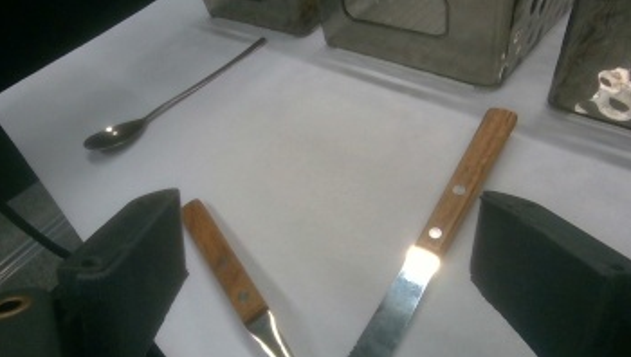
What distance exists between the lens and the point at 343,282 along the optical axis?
0.193m

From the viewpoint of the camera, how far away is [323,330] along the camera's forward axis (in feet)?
0.587

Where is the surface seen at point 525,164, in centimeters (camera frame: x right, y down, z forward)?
(11.2, -0.7, 21.6)

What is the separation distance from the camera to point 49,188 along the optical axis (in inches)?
11.50

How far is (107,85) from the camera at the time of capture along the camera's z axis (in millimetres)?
379

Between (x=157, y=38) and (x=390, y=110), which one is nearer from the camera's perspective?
(x=390, y=110)

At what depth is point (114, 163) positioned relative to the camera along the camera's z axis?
0.968 feet

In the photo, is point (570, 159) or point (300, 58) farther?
point (300, 58)

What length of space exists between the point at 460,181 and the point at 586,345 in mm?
141

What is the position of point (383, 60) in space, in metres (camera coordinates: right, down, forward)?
(0.051, -0.089, 0.302)

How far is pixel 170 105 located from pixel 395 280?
0.245 metres

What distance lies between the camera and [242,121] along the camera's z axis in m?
0.295

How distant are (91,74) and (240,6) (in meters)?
0.177

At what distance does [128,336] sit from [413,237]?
158mm

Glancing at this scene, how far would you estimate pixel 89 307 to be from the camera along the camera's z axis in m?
0.059

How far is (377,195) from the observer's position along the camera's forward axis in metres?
0.223

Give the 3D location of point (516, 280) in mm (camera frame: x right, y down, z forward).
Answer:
(42, 22, 85)

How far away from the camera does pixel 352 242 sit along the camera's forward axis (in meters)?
0.207

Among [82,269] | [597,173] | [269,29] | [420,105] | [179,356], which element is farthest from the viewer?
[269,29]

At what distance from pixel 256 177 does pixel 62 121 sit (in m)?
0.231

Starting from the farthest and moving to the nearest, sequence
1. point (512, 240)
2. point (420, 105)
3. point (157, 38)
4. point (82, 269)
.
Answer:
point (157, 38) > point (420, 105) > point (512, 240) > point (82, 269)

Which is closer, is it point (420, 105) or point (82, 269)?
point (82, 269)

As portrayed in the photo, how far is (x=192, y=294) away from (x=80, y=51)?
15.49 inches
